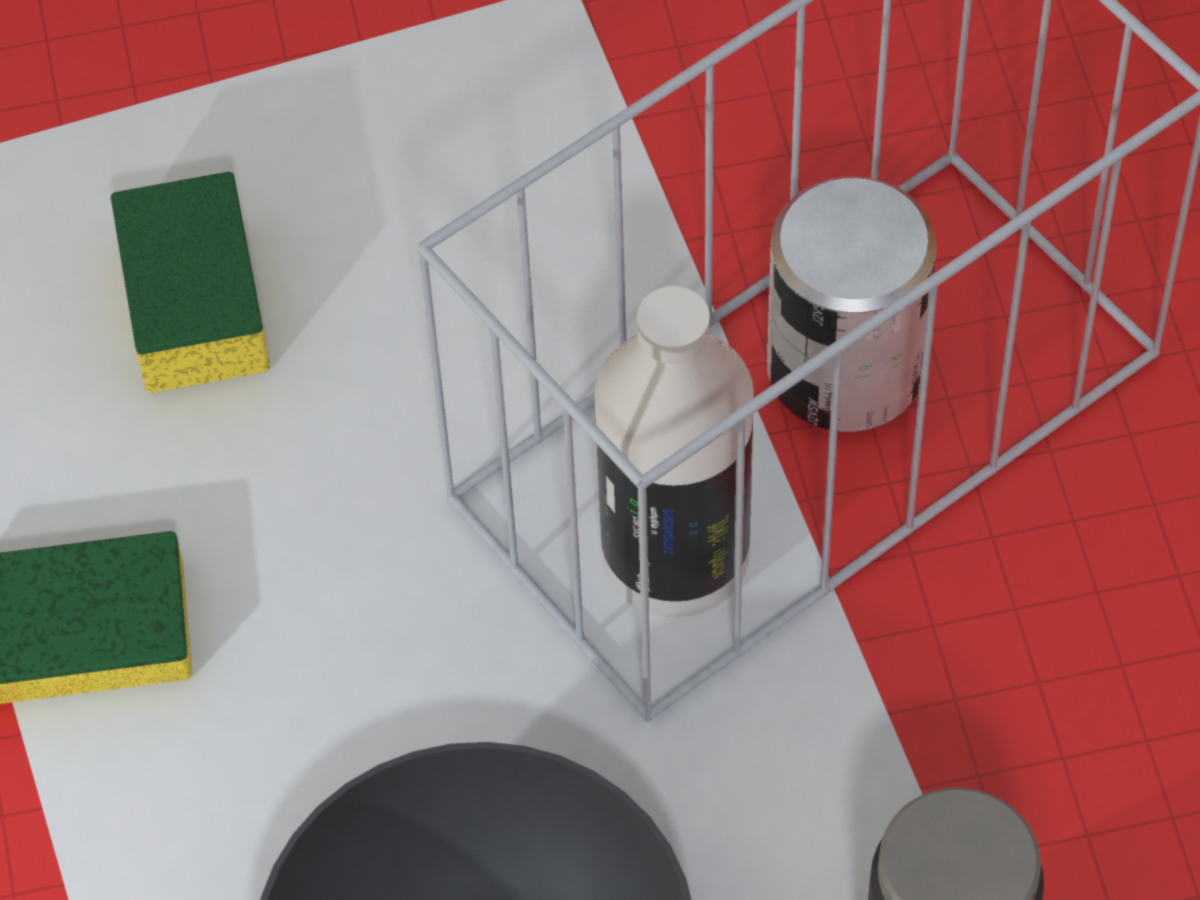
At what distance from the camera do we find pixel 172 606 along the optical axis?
1609mm

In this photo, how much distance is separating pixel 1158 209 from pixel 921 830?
1.453 ft

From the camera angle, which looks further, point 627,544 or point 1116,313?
point 1116,313

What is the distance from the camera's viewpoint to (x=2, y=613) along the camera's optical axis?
63.36 inches

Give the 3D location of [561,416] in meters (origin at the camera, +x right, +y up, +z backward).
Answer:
(-0.018, 0.016, -1.680)

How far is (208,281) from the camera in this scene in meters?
1.68

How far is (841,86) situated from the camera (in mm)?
1784

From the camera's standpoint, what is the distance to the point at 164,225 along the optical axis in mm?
1699

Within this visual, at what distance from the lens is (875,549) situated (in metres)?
1.64

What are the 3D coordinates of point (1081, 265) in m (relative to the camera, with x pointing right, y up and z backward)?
(0.232, 0.089, -1.725)

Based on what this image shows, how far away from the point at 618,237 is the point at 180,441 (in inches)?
9.59

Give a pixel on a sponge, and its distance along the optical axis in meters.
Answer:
(189,282), 1.682 meters

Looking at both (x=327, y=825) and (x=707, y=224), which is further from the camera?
(x=707, y=224)

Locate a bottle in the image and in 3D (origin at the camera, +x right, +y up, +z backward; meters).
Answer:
(648, 426), at (0.020, 0.010, -1.506)

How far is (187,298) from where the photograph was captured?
1.68 m

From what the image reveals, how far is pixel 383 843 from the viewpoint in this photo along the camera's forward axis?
60.53 inches

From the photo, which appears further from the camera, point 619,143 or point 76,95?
point 76,95

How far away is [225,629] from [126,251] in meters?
0.19

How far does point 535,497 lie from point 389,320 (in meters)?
0.12
